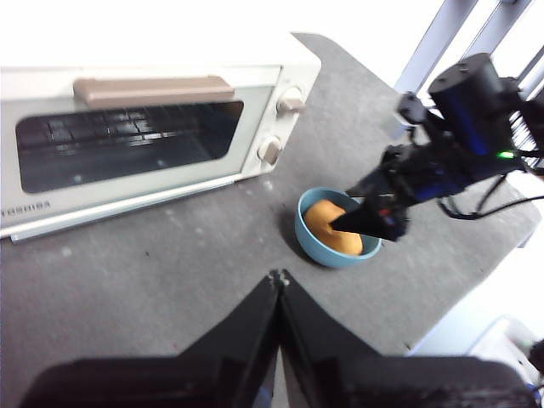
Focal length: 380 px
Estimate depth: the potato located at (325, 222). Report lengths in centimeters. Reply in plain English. From the viewpoint of this photo, the potato located at (325, 222) is 50.3 cm away.
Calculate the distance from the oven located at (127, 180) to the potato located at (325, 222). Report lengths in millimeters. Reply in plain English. The vector from the oven located at (127, 180) to the potato located at (325, 222) has a length of 244 mm.
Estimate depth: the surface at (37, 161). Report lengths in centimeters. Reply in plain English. In this image, the depth of the surface at (37, 161) is roughly 33.4 cm.
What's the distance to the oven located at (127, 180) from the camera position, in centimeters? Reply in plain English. The distance between the lens and the oven located at (127, 180) is 41.6 cm.
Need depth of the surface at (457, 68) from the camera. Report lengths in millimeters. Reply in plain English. Relative to the camera, the surface at (457, 68) sits at a depth of 357 mm.
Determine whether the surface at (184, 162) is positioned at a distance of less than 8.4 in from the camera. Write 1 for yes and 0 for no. 0
